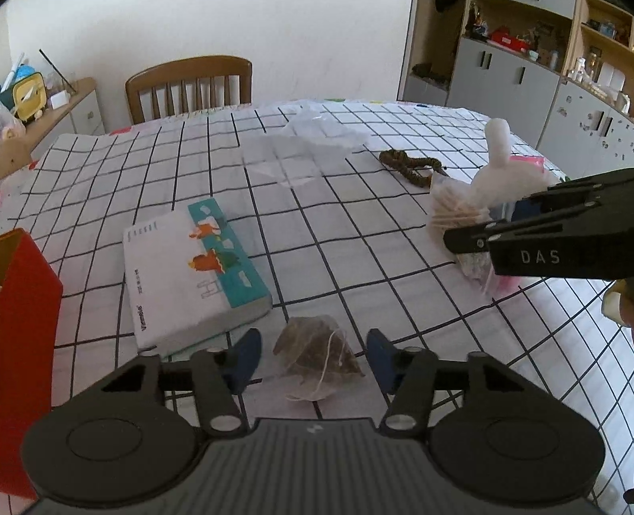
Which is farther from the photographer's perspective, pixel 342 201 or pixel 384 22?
pixel 384 22

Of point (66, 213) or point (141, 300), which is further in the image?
point (66, 213)

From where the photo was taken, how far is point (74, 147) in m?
0.33

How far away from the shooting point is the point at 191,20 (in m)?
0.73

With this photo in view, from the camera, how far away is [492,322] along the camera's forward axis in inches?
7.45

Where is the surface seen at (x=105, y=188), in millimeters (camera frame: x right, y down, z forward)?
(-247, -82, 279)

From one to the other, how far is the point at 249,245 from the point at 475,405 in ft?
0.64

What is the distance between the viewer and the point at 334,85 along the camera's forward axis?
3.706ft

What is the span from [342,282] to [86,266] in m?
0.22

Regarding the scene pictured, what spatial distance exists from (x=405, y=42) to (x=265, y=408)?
147.2 cm

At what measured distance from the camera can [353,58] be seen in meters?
1.06

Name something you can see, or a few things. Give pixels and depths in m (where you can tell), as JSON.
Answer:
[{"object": "red box", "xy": [25, 329]}, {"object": "pyramid tea bag", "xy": [318, 359], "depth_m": 0.154}, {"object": "soft tissue pack", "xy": [189, 273], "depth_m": 0.176}]

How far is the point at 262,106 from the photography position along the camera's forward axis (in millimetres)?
453

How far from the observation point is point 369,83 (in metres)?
1.18

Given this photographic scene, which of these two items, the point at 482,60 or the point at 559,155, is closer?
the point at 559,155

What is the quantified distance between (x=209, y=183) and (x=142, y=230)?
0.10 meters

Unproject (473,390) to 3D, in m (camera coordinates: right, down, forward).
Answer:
(0.043, 0.036, 0.068)

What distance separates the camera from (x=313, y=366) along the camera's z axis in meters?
0.15
